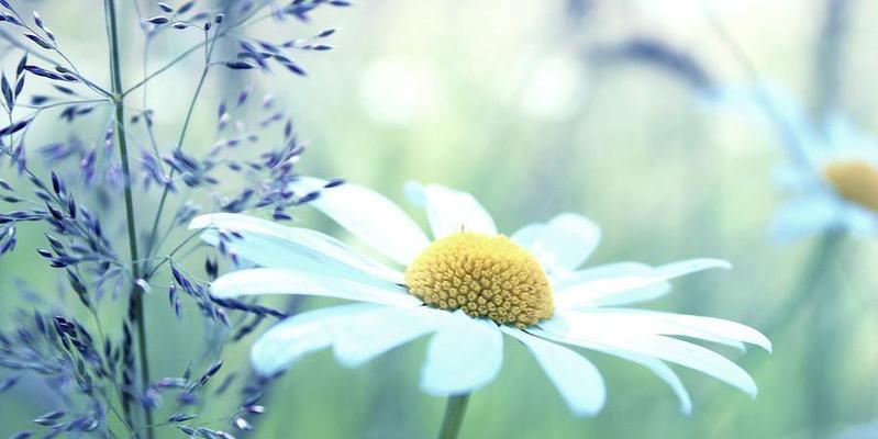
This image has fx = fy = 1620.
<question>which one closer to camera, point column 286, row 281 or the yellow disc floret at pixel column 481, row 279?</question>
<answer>point column 286, row 281</answer>
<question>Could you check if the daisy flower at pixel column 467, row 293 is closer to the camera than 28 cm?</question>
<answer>yep</answer>
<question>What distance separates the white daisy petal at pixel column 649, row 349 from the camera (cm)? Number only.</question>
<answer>14.1</answer>
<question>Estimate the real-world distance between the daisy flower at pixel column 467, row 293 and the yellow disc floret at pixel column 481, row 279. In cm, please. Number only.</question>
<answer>0.3</answer>
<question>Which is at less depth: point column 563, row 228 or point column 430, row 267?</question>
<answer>point column 430, row 267</answer>
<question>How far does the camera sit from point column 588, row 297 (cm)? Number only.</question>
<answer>16.7</answer>
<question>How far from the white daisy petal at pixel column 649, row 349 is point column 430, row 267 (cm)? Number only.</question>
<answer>2.5</answer>
